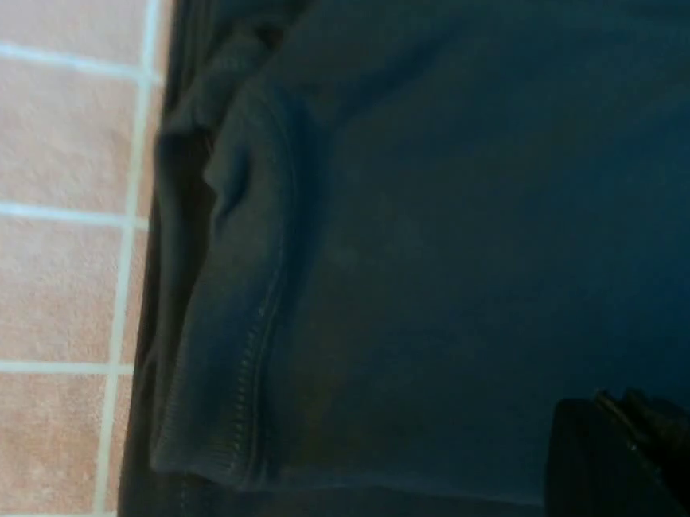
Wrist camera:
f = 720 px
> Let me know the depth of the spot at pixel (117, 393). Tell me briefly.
It's 7.7 inches away.
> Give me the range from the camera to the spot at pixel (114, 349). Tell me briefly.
Somewhere near 7.7 inches.
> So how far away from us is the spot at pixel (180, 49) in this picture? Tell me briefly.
Estimated at 7.7 inches.
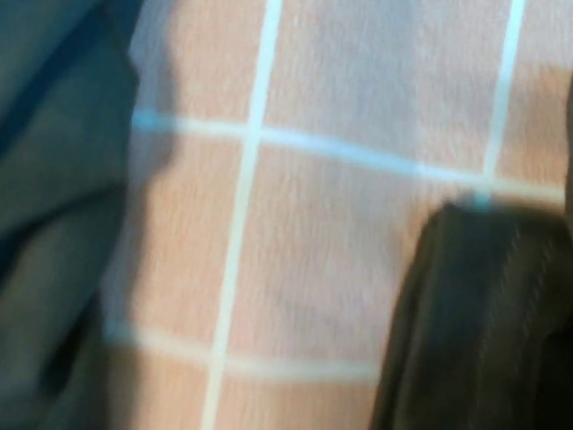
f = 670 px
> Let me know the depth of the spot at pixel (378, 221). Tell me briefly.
It's 4.9 inches away.
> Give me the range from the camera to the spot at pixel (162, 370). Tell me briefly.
Somewhere near 4.9 inches.
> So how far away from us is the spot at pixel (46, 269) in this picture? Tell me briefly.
Estimated at 4.6 inches.
